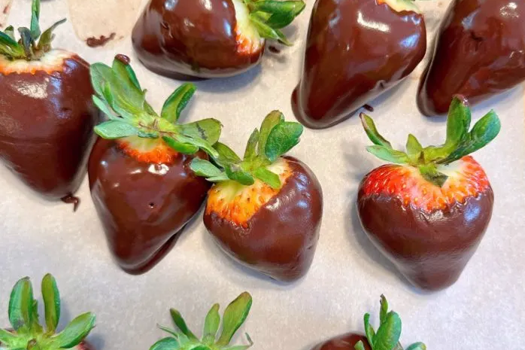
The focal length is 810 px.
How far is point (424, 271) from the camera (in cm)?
26.7
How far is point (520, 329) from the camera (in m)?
0.285
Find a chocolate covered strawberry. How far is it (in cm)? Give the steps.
Pixel: (144, 167)
Opposite edges: (125, 58), (150, 268)
Apparent size = sqrt((150 - 125)^2 + (268 - 58)^2) = 211 px
Real size: about 6.6 cm
Depth = focal length * real size / apparent size = 810 * 6.6 / 211 = 25.3 cm
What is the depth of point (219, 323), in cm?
26.0
